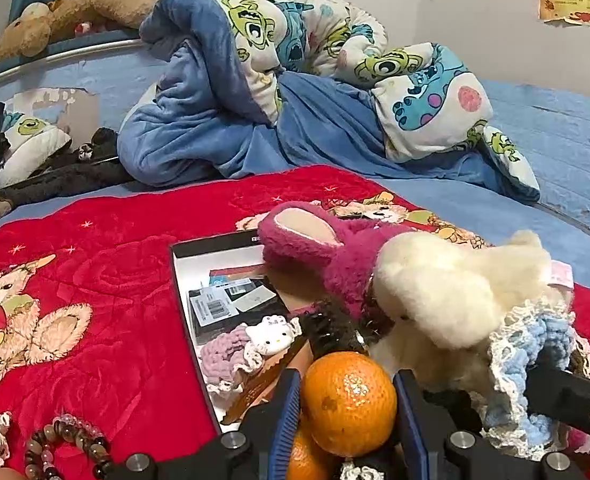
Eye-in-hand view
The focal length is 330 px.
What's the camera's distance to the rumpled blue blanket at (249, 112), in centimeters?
78.4 centimeters
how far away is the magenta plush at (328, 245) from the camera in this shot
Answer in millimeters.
230 millimeters
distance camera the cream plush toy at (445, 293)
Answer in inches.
4.6 inches
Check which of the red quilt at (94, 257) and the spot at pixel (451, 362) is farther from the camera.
the red quilt at (94, 257)
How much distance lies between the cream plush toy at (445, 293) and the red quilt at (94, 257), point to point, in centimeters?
40.3 centimeters
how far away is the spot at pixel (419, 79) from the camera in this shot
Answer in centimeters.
81.7 centimeters
